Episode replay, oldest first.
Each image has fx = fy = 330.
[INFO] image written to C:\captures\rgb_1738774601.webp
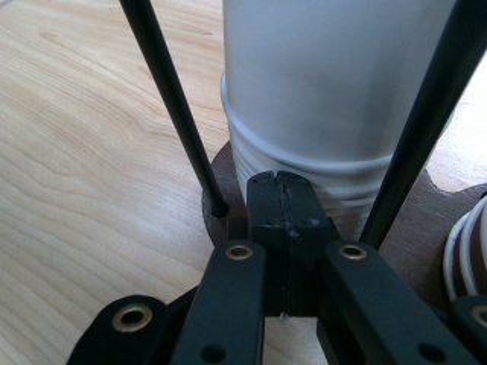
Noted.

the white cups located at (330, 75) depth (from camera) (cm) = 7.9
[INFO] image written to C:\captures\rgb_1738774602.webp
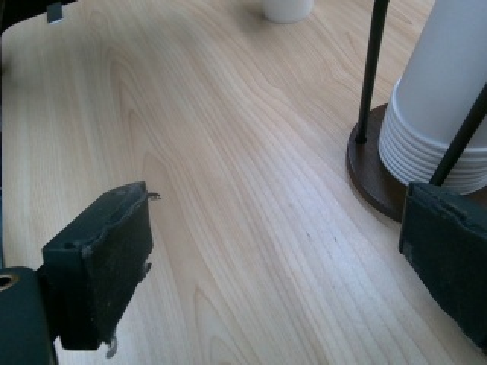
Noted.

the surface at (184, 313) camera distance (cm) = 20.5
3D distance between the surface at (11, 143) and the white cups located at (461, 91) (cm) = 36.4
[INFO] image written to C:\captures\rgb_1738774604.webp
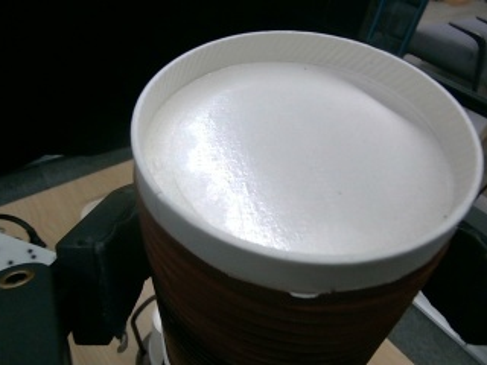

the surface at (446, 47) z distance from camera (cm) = 169.0
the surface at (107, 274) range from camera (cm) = 6.8
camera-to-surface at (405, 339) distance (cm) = 126.9
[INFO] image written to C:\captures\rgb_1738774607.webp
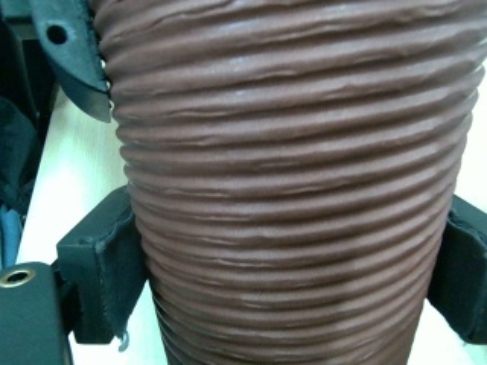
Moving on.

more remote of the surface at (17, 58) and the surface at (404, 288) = surface at (17, 58)
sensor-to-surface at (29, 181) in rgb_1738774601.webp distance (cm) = 19.4
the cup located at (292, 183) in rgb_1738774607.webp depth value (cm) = 4.9
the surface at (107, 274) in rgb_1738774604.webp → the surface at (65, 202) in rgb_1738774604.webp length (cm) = 68.3
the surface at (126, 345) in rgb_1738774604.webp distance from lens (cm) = 48.6
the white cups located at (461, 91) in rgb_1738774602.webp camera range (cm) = 15.0
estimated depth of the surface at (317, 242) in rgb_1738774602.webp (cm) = 21.6
